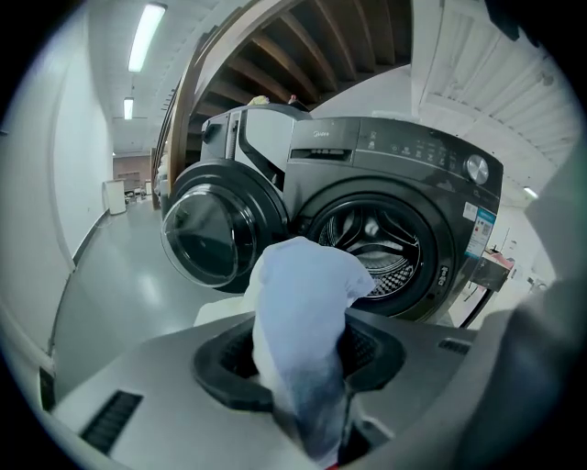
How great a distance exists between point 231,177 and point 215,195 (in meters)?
0.064

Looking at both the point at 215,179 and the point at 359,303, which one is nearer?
the point at 215,179

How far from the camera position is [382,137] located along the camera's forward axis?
24.2 centimetres

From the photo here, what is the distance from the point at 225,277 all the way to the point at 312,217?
0.313 m

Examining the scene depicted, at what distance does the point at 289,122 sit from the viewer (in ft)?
1.758

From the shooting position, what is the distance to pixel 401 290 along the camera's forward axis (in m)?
0.342

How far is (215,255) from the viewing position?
1.152 feet

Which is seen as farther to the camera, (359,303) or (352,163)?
(359,303)

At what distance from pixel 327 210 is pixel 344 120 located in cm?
24.2

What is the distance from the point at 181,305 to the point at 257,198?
2.572 ft

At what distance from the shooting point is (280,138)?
557 millimetres

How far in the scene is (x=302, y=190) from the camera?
0.388 metres

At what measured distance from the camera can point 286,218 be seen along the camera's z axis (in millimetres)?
401

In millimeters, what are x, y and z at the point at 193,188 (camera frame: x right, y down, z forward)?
(-306, -145, 343)

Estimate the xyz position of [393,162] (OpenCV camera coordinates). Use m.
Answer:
(0.215, -0.163, 0.245)

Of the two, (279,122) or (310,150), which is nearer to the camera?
(310,150)

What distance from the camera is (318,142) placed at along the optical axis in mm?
328

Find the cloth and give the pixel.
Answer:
(303,294)
